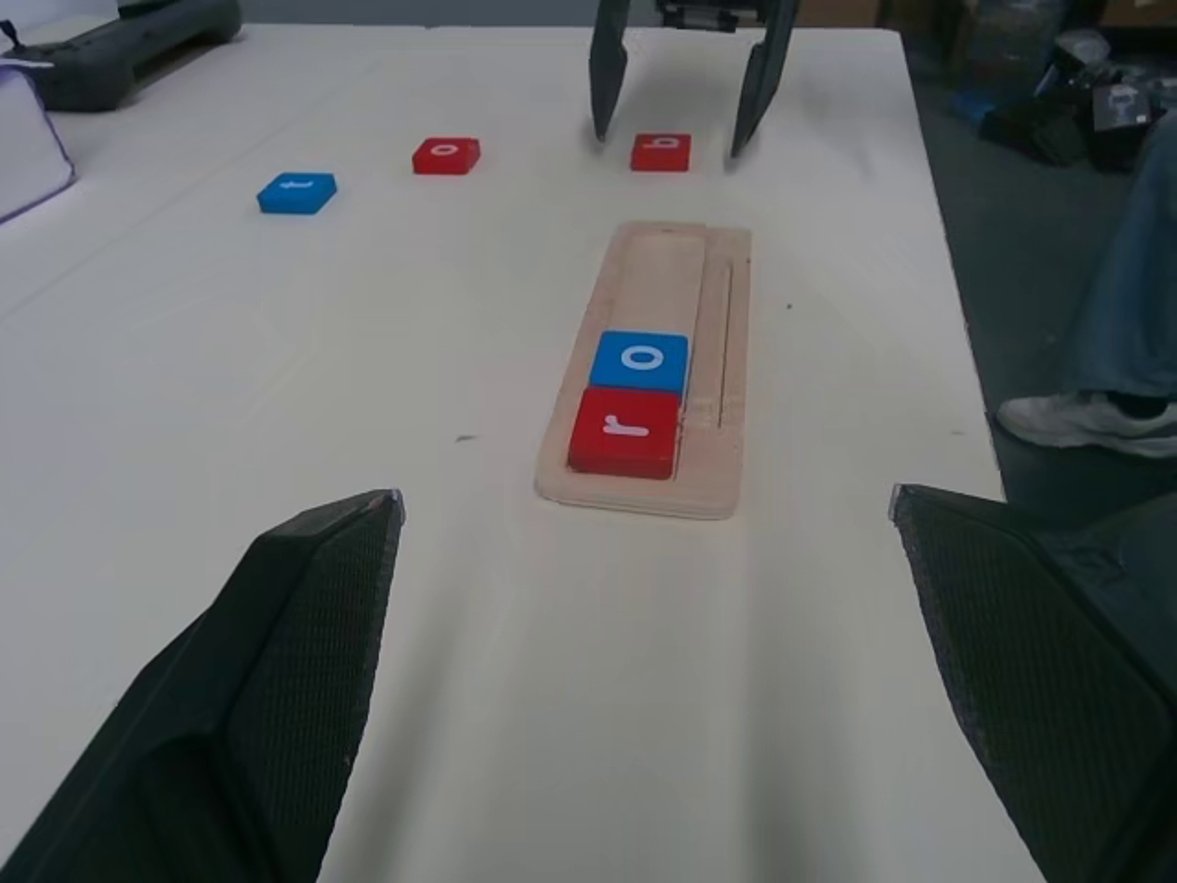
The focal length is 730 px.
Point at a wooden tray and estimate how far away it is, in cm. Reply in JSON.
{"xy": [672, 276], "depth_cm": 33.5}
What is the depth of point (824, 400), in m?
0.272
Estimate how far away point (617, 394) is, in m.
0.261
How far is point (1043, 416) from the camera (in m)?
1.283
